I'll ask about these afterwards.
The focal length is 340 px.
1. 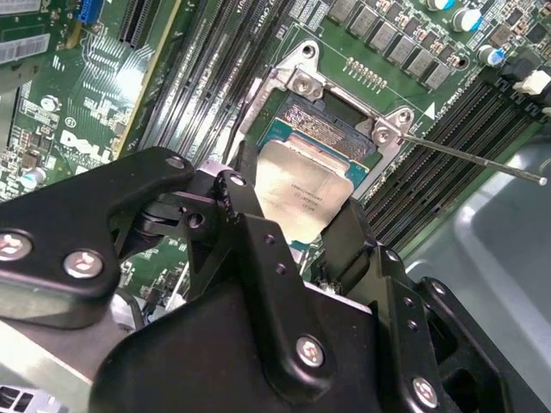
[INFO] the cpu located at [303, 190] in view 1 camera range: 149mm
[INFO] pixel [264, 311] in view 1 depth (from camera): 69mm
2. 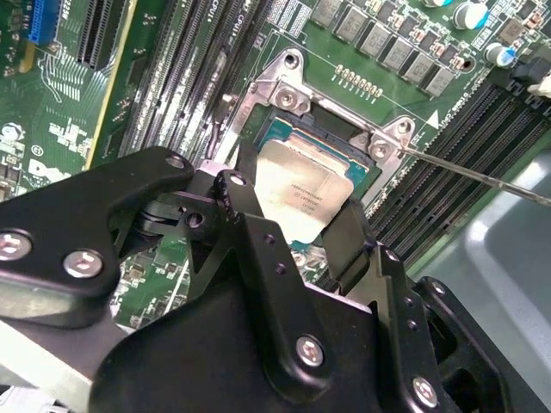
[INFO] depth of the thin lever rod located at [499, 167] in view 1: 116mm
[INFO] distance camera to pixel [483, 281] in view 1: 164mm
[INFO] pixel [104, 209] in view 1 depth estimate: 76mm
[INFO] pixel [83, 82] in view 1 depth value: 159mm
